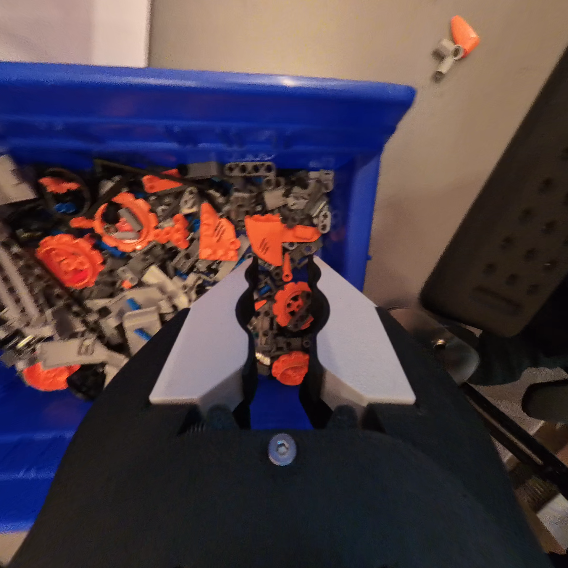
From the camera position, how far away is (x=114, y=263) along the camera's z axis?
0.172 m

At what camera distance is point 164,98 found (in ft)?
0.260

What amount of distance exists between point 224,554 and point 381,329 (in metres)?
0.069

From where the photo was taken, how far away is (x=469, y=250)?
18.7cm

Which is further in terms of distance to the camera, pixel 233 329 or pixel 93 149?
pixel 93 149

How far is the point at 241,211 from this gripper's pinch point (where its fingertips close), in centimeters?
4.7

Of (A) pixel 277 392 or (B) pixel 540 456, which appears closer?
(A) pixel 277 392

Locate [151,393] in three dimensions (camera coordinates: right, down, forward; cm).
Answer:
(-3.6, 2.9, 6.4)

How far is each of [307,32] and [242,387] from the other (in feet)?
0.682

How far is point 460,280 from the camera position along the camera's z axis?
192mm

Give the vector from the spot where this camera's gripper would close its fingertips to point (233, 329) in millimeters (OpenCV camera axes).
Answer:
(-18, 31, -68)

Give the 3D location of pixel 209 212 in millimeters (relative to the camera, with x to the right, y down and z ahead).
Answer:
(-51, -49, 164)

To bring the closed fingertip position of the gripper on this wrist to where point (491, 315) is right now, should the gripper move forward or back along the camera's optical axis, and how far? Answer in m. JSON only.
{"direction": "forward", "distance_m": 0.051}

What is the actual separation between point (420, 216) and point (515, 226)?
6.5cm

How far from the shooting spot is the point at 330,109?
86 millimetres

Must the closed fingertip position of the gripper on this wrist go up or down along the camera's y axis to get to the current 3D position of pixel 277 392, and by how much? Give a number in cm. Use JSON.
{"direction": "down", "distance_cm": 11.1}

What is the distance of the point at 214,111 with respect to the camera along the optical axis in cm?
8.8

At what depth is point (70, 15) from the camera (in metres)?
0.140

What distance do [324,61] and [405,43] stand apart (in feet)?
0.177

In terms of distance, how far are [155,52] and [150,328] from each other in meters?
0.186

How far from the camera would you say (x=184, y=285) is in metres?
0.182

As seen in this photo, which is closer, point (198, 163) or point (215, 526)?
point (215, 526)

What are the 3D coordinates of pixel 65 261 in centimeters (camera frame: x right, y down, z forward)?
(-15.0, -1.6, 16.3)

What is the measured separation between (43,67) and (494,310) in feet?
0.961

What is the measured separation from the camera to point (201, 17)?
146 millimetres

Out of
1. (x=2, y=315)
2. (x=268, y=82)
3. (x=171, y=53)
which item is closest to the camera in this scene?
(x=268, y=82)

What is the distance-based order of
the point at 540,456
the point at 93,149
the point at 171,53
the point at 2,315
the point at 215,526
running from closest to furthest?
the point at 215,526, the point at 93,149, the point at 171,53, the point at 2,315, the point at 540,456
